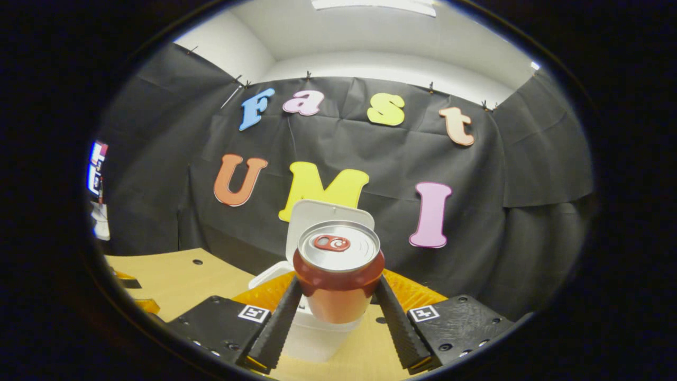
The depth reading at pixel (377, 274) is 0.105 m.
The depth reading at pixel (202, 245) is 0.709 m.
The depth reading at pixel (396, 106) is 0.735 m.
